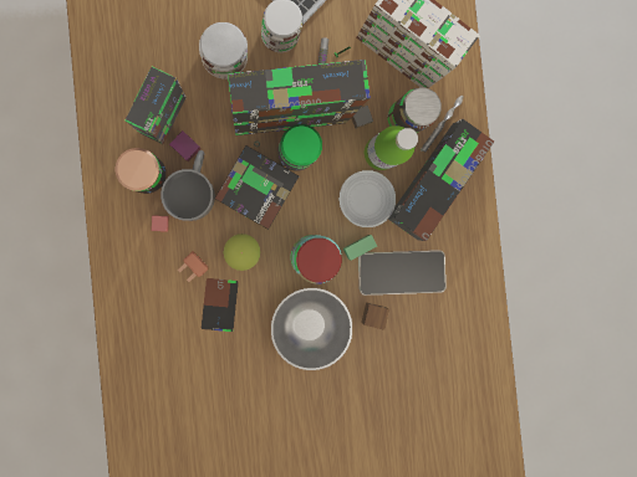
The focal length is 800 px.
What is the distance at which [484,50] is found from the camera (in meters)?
2.009

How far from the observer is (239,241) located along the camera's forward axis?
4.293 ft

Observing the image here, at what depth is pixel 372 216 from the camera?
137.1cm

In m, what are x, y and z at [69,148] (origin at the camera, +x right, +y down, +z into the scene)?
(-0.601, -0.217, 1.925)

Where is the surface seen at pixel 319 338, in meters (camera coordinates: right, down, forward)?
(0.001, 0.169, 1.370)

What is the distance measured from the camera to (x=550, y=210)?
203.1 cm

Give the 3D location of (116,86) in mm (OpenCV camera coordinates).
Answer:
(-340, -256, 1337)

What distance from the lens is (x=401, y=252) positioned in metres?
1.376

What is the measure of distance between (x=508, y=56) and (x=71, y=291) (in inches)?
48.24

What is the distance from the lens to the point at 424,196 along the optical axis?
1316 mm

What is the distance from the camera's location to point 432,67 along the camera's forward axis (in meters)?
1.244

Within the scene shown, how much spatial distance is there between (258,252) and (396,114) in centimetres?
31.9

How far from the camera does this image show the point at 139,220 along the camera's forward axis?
134.5 centimetres

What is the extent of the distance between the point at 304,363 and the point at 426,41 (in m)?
0.553

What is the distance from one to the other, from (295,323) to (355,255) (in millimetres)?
154

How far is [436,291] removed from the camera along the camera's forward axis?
4.534ft

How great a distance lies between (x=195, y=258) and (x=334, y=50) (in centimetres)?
42.7
